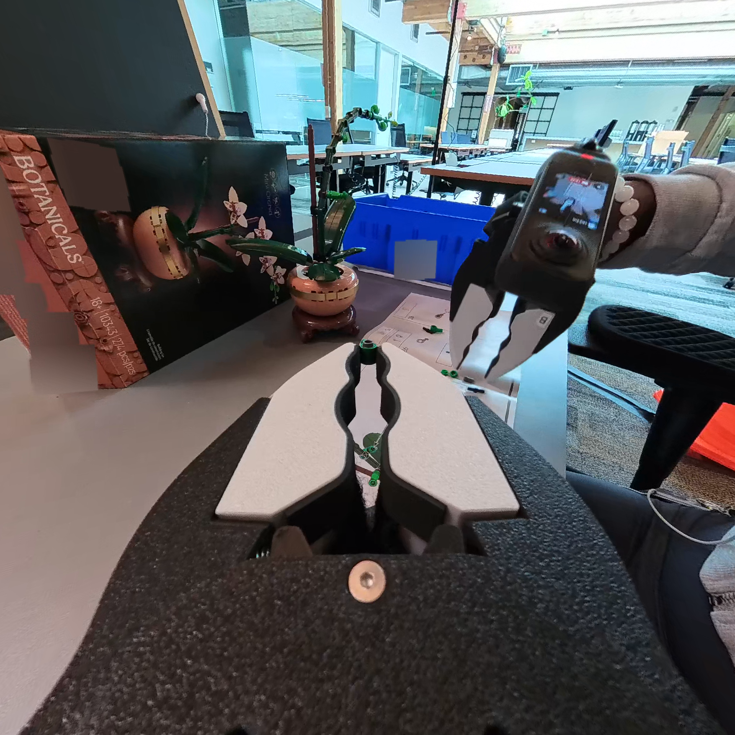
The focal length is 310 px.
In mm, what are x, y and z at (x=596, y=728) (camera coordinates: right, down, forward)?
(27, 43, 36)

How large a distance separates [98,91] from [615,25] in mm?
7233

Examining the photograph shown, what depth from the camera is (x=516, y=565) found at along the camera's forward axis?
0.180ft

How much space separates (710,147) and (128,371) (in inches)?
306.56

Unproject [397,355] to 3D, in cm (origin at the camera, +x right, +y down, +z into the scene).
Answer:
(1.1, -0.5, 11.6)

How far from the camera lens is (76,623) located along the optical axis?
0.151 m

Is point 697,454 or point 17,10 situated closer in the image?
point 17,10

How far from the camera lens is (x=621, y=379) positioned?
147.9 cm

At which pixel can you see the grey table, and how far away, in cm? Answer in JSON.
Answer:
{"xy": [120, 437], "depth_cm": 24.2}

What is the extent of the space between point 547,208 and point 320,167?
2846 millimetres

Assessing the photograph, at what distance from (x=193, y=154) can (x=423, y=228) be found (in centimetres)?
31.5

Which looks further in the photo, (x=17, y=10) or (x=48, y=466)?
(x=17, y=10)

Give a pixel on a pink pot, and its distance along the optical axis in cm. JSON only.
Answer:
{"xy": [322, 288], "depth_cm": 32.5}

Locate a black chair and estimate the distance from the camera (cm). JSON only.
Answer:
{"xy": [676, 357], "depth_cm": 35.2}

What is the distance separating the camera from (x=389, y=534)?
190mm

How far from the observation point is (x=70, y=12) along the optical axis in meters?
0.279

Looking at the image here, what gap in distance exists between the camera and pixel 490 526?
0.061 m

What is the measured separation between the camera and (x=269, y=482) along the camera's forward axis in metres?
0.070

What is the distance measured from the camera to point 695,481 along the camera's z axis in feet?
3.426

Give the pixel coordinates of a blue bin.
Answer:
(397, 234)

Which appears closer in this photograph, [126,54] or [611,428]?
[126,54]
